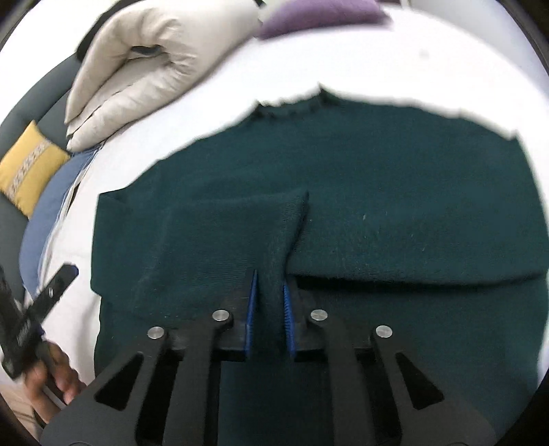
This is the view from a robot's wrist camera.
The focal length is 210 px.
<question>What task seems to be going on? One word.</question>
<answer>Folding</answer>
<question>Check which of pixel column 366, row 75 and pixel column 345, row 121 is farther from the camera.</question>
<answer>Pixel column 366, row 75</answer>
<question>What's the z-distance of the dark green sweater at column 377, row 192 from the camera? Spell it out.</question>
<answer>Fifteen centimetres</answer>
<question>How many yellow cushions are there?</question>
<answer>One yellow cushion</answer>
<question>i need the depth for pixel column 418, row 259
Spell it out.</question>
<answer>Eleven centimetres</answer>
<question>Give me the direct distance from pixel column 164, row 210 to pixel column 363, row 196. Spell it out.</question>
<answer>Twenty-one centimetres</answer>
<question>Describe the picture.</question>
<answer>A dark green piece of fabric lies partly folded on a white surface, with cushions and a rolled cream cloth behind it and black gripper parts in front.</answer>
